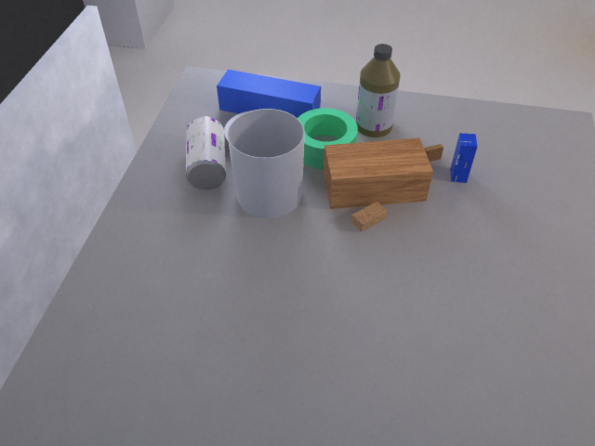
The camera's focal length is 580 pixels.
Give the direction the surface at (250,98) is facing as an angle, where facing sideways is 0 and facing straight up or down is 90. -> 0 deg
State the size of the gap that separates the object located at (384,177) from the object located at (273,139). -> 0.040 metres
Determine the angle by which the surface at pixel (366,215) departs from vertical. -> 89 deg
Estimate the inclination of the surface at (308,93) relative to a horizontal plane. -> 0 deg
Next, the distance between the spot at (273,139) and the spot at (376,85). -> 0.202 metres
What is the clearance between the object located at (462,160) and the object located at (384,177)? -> 0.054 metres
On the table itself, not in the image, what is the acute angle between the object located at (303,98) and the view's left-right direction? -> 17 deg
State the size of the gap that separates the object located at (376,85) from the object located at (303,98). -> 0.075 metres
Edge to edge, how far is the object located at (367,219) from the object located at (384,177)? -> 0.007 metres
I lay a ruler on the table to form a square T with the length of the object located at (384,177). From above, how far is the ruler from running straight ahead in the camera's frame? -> 6 deg
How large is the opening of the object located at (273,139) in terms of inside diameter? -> 0.114 metres
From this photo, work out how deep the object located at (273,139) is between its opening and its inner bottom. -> 0.125 metres
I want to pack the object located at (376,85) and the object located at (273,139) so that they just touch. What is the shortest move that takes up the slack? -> 0.172 metres
